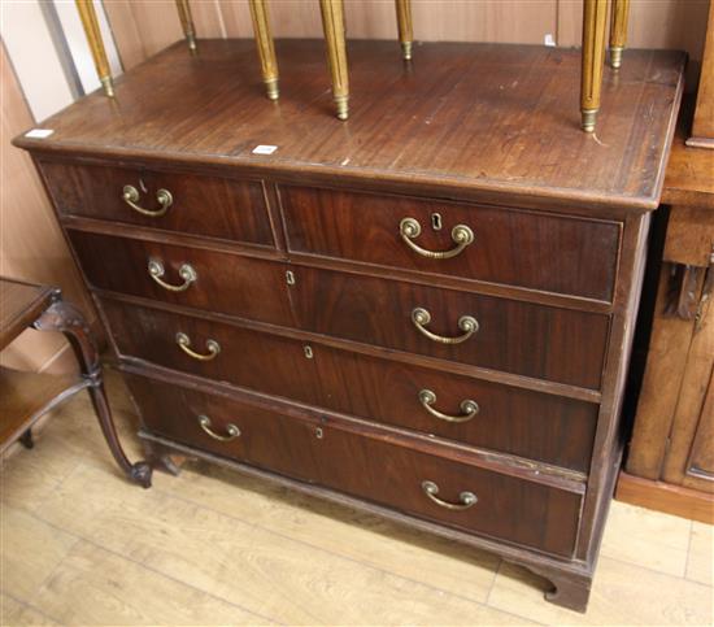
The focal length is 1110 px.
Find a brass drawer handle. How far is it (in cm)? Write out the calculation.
Pixel: (416, 230)
Opposite edges: (400, 234), (470, 243)
Size in the image = √((470 - 400)² + (243 - 234)²) = 71 px
Actual size ≈ 11.4 cm
Distance = focal length · actual size / size in the image = 1110 · 11.4 / 71 = 178.2 cm
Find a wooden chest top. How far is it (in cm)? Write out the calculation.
Pixel: (395, 118)
Opposite edges: (21, 139), (670, 129)
Size in the image = √((670 - 21)² + (139 - 129)²) = 649 px
Actual size ≈ 111.1 cm
Distance = focal length · actual size / size in the image = 1110 · 111.1 / 649 = 190.0 cm
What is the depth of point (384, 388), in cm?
208.0
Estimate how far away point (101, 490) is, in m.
2.62
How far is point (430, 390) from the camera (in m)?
2.03
